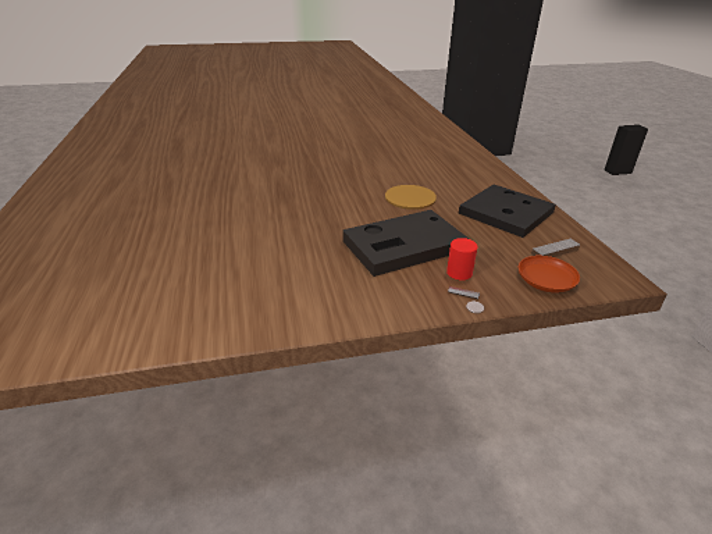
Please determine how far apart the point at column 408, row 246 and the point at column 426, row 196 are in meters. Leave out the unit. 0.191
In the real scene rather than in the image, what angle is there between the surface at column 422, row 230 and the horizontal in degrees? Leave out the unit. 0
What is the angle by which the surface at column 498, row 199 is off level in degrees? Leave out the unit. 1
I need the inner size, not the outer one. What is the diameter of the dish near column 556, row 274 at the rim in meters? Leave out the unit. 0.071
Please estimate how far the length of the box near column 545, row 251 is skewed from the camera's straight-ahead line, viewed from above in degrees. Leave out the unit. 66
